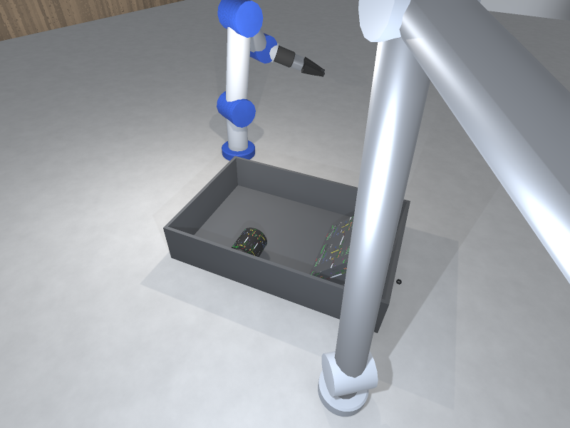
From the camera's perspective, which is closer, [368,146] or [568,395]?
[368,146]

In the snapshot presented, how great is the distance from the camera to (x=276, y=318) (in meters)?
0.854

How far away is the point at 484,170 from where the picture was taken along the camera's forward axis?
1401 mm

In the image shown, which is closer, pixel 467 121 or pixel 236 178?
pixel 467 121

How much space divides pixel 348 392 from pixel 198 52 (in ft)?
8.073

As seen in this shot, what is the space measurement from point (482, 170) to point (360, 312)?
1.163 m

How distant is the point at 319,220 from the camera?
3.709 ft

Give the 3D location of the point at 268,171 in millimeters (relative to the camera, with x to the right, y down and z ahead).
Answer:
(-55, -145, 1167)

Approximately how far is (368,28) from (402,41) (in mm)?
37

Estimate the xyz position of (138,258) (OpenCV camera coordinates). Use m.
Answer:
(-0.422, 0.128, 0.985)

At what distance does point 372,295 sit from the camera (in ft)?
1.683

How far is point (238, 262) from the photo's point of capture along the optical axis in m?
0.876

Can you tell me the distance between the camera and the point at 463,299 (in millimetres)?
916

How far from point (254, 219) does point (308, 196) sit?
201 millimetres

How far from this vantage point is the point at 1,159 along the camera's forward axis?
1341mm

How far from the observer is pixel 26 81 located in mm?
1937

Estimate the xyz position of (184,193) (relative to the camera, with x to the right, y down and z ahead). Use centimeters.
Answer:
(-35.9, -7.2, 121.9)

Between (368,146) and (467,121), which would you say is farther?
(368,146)

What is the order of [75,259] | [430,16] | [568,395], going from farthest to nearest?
[75,259] → [568,395] → [430,16]

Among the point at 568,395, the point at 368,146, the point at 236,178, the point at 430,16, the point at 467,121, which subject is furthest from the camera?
the point at 236,178

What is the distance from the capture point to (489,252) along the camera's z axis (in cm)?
105.1

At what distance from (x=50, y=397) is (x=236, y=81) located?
1.029 metres

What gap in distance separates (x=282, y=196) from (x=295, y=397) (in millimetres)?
669
